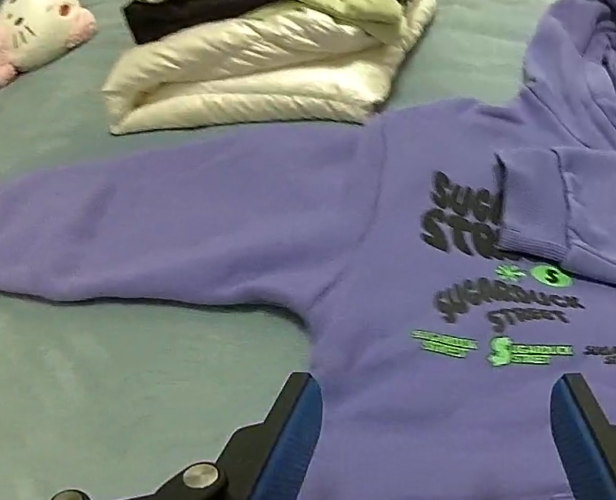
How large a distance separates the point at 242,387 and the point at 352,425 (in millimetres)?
66

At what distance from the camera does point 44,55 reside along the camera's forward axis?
0.606 m

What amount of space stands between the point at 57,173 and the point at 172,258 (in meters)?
0.208

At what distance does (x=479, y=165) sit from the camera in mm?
352

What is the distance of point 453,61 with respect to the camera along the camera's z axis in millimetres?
484

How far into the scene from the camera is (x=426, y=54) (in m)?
0.497

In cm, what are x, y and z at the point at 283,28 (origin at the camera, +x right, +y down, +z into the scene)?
(-2.9, -18.8, 38.5)

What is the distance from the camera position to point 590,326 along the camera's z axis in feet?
0.805

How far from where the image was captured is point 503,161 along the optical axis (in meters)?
0.329

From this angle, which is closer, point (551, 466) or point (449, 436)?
point (551, 466)

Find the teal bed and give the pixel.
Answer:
(2, 397)

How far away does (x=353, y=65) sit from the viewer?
40.7 centimetres

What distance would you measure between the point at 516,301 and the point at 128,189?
0.313 meters

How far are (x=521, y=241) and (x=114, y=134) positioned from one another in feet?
1.318

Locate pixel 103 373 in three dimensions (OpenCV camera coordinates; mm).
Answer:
(-130, 73, 275)

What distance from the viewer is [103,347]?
0.289 m

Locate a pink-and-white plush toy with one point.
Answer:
(26, 26)

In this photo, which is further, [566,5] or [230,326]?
[566,5]

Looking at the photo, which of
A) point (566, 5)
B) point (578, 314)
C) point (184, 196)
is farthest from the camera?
point (566, 5)
